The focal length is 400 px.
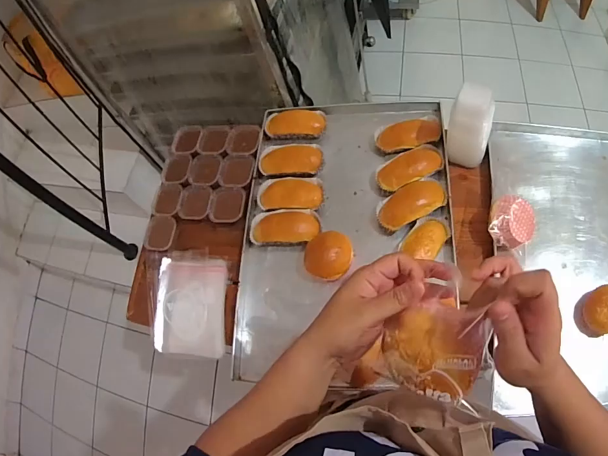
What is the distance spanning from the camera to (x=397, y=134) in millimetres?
797

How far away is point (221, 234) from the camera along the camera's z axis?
2.668 ft

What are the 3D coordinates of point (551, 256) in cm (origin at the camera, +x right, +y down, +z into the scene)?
(46.7, 6.4, 65.3)

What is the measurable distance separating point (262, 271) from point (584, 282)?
63.0 centimetres

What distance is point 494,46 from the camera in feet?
5.542

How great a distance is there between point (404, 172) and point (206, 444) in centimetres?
59.0

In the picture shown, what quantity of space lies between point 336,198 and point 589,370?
0.885 meters

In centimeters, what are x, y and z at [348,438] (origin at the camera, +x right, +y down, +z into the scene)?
(2.8, 16.7, 28.3)

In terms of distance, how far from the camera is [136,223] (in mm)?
1439

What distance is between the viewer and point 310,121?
86.9 cm

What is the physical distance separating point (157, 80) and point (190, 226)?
1.419 ft

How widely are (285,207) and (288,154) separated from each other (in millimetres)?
114

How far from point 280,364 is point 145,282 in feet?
1.824

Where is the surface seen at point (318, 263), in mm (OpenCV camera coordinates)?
(25, 64, 719)

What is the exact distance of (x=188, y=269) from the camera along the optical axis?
2.675 feet

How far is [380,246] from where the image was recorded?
0.749 metres

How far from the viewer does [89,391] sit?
1522mm

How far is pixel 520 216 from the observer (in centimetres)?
63.0
